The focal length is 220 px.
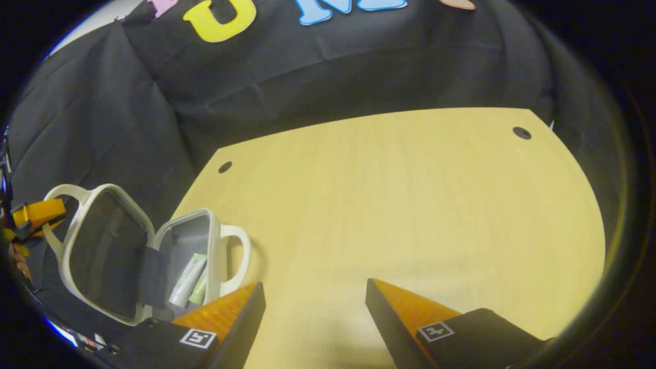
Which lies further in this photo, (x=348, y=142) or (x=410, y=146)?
(x=348, y=142)

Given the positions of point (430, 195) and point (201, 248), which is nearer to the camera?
point (430, 195)

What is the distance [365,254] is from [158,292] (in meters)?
0.432

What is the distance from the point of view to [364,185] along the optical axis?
0.402m

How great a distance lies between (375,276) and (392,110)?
1.994ft

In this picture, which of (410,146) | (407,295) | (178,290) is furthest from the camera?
(410,146)

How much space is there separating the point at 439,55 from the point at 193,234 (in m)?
0.897

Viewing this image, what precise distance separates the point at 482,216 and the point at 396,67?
0.550 metres

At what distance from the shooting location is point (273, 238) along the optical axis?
37.4 cm

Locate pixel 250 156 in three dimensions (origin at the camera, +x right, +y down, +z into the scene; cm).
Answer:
(-24.7, -10.7, 64.0)

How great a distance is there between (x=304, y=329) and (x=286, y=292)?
3.00 inches

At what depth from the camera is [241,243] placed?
15.14 inches

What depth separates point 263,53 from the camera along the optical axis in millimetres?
602

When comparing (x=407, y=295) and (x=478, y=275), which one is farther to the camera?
(x=478, y=275)

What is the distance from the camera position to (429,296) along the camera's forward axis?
22.0cm

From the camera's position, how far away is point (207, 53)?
0.602 meters

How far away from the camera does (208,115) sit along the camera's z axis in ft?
2.799

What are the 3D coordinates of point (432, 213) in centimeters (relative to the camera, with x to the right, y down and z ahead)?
(17.3, 5.2, 31.2)

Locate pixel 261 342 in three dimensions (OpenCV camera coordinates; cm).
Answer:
(-9.7, 27.5, 22.2)

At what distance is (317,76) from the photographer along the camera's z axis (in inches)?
25.18

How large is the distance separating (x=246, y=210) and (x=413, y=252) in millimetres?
363

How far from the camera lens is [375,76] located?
590mm

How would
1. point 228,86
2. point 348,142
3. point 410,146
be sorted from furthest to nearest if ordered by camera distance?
point 228,86 → point 348,142 → point 410,146
